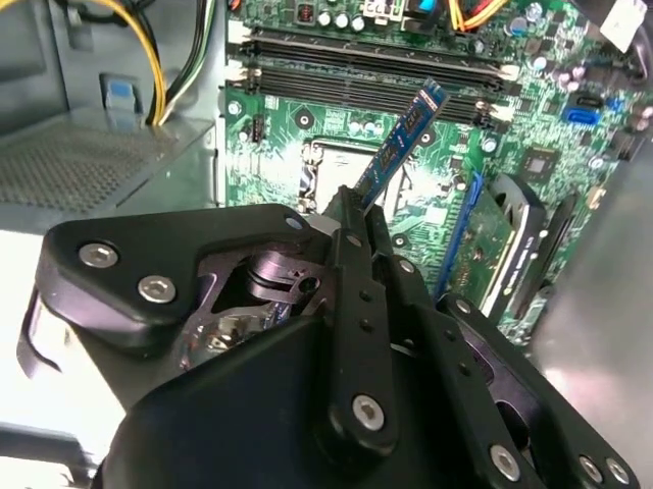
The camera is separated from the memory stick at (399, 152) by 151 mm.
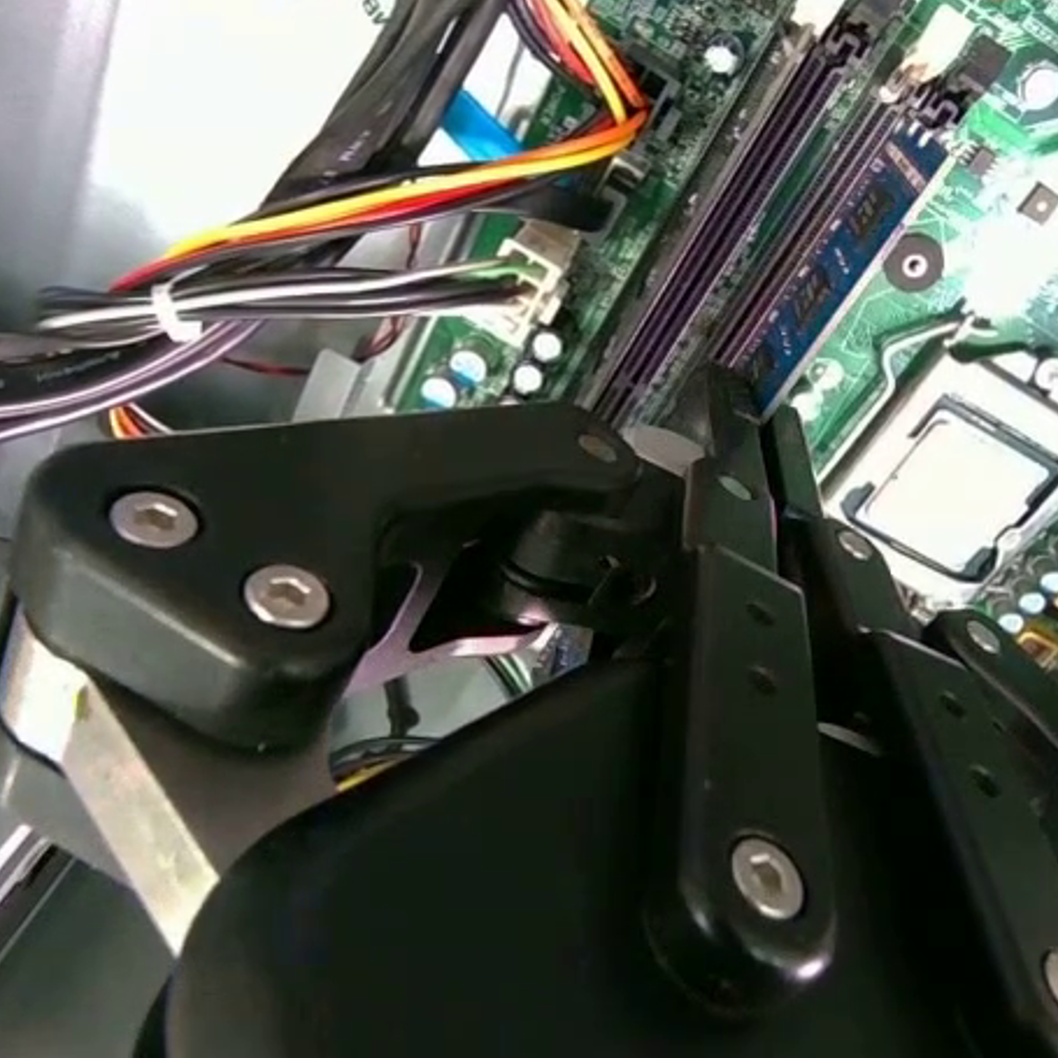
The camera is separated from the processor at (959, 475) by 206 mm.
